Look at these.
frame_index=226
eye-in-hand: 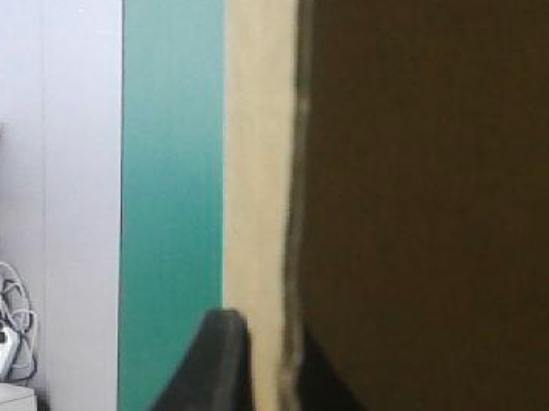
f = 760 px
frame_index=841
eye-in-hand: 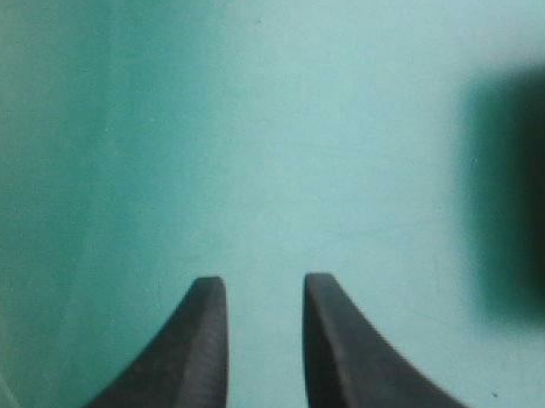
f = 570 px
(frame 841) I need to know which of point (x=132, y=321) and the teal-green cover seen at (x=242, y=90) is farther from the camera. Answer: The teal-green cover seen at (x=242, y=90)
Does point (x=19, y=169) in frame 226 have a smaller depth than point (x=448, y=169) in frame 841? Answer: No
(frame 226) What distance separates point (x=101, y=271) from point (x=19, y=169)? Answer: 0.37 m
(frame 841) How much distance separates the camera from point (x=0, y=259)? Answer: 0.23 m
